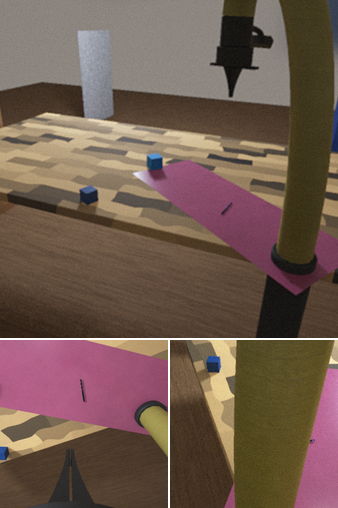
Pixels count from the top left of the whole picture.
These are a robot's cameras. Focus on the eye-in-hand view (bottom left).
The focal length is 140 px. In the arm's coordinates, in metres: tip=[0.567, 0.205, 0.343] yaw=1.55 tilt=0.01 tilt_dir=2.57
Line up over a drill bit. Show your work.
Drill bit: pixel (82, 391)
Where the gripper would land: (68, 380)
Offset right in the picture ~ 0.040 m
Offset up in the picture ~ -0.029 m
Picture right, in the arm's axes = (cos(yaw), sin(yaw)) = (cos(1.55), sin(1.55)) = (0.021, 1.000)
Picture up, in the arm's axes = (-sin(yaw), cos(yaw)) = (-1.000, 0.021)
Move = offset right * picture right + offset up * picture up = 0.040 * (0.021, 1.000) + (-0.029) * (-1.000, 0.021) = (0.030, 0.039) m
Target = tip + move = (0.567, 0.205) + (0.030, 0.039) = (0.597, 0.244) m
Length of the move = sqrt(0.030**2 + 0.039**2) = 0.049 m
Already lined up (within 0.02 m)? 0.049 >= 0.02, so no
